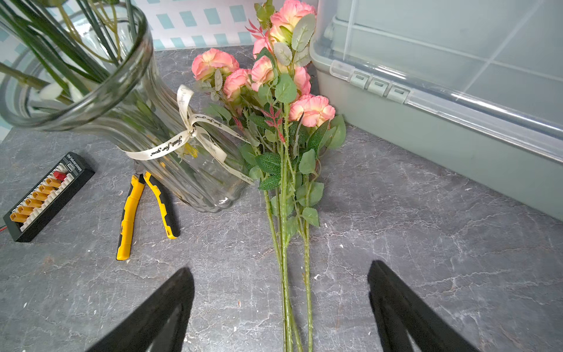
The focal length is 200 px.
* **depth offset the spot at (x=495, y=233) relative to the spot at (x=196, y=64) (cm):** -8.8
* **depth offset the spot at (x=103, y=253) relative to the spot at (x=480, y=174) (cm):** 7.3
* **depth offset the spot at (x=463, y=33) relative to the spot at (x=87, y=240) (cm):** -16.9
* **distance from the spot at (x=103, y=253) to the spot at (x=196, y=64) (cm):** 31.3
